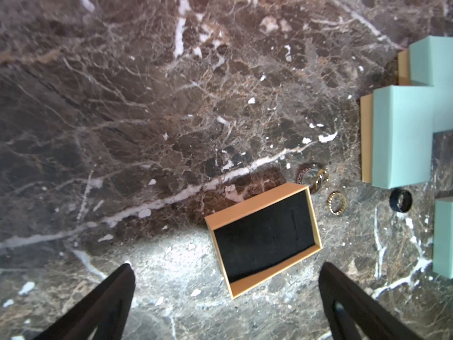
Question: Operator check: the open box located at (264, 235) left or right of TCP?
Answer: Right.

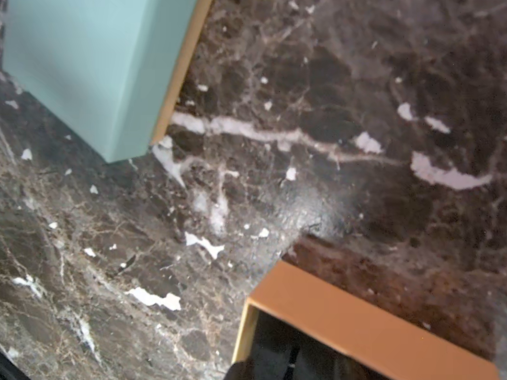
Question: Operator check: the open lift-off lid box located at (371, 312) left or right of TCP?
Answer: Right.

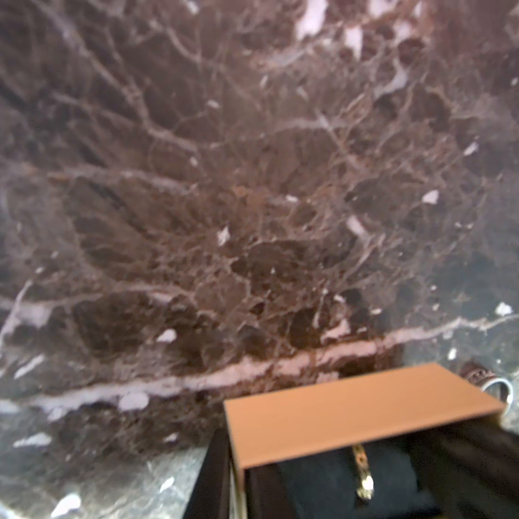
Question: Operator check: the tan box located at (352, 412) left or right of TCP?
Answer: Right.

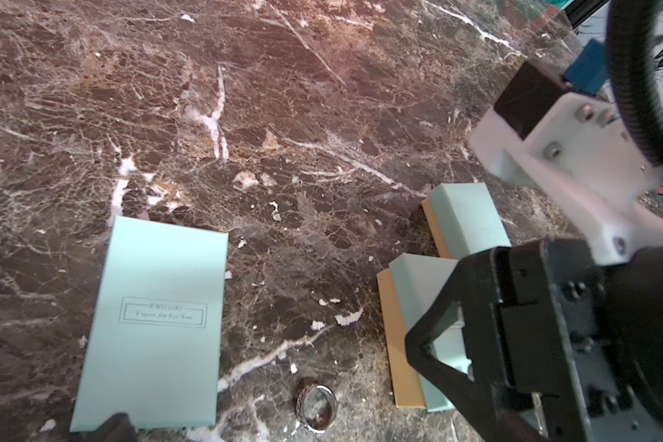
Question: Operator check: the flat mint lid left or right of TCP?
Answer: Left.

